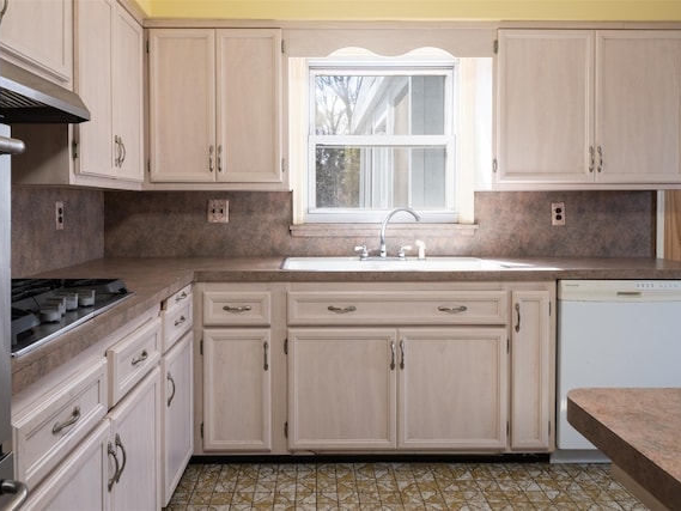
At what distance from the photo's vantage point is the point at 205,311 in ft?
8.67

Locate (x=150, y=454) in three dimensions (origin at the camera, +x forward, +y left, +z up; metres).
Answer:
(1.97, 0.60, -0.63)

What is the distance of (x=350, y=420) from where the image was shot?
271 cm

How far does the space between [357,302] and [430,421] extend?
608 millimetres

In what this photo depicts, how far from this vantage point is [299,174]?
3.33 m

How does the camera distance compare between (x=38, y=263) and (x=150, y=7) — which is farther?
(x=150, y=7)

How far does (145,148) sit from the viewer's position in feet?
9.61

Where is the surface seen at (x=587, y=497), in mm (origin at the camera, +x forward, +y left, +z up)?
(2496, -970, -951)

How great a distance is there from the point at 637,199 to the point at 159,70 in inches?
99.4

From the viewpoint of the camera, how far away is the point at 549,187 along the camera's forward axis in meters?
3.04

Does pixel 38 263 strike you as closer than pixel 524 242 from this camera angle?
Yes

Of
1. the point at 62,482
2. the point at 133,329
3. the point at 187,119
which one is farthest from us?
the point at 187,119

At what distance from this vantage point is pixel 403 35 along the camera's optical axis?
3.00 meters

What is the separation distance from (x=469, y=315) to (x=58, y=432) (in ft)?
6.00

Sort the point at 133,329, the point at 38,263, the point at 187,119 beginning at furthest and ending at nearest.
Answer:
the point at 187,119 → the point at 38,263 → the point at 133,329

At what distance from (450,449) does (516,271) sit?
0.82m

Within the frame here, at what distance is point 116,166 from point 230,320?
777 mm

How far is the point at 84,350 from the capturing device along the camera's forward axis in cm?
137

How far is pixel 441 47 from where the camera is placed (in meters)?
3.01

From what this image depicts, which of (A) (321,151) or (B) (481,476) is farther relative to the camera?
(A) (321,151)

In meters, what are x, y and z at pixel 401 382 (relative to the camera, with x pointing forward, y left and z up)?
(2.70, -0.26, -0.54)

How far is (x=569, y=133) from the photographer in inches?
118

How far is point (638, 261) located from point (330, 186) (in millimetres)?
1596
